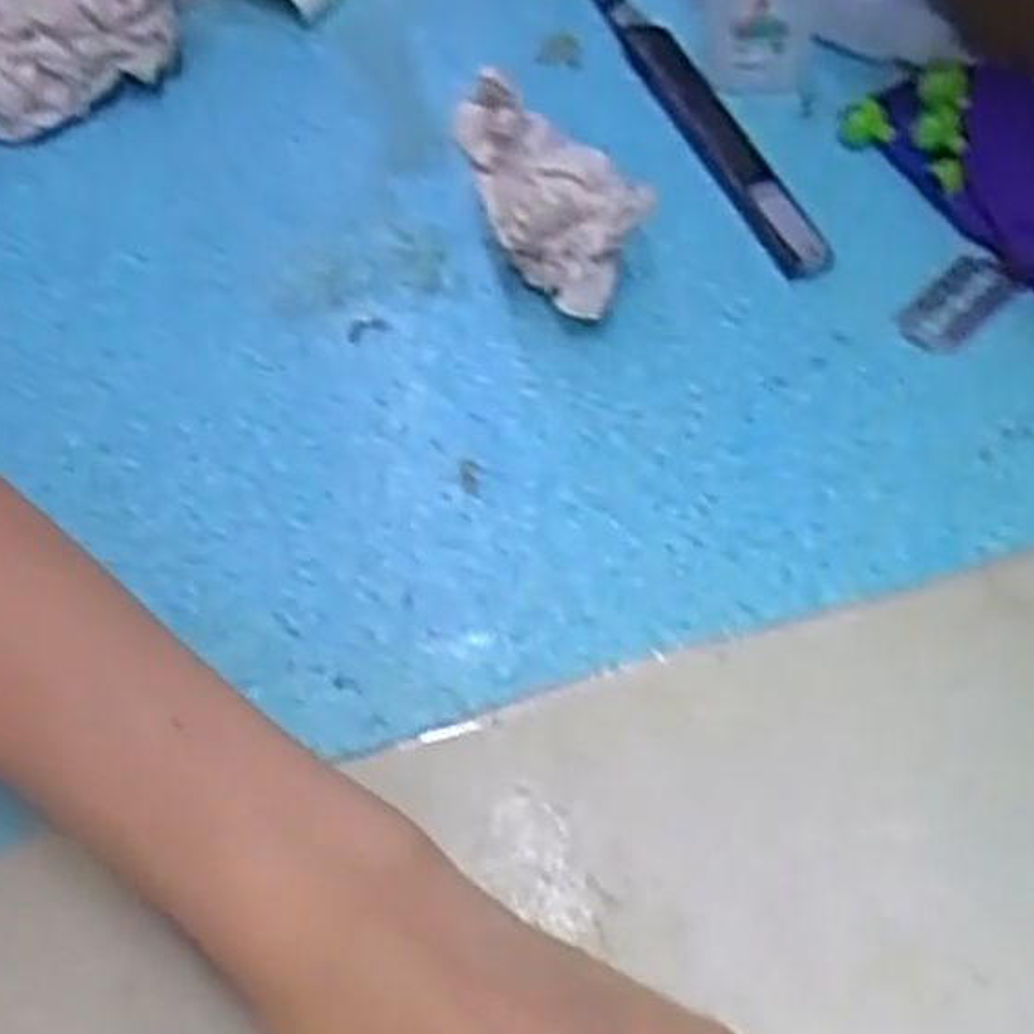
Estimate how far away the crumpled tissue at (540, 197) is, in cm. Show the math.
Endpoints: (454, 119), (622, 268)
True size ≈ 6.3 cm
Apparent size = √((622 − 454)² + (268 − 119)²) = 225 px
Focal length ≈ 1260 px
Distance = focal length × true size ÷ apparent size = 1260 × 6.3 ÷ 225 = 35.3 cm
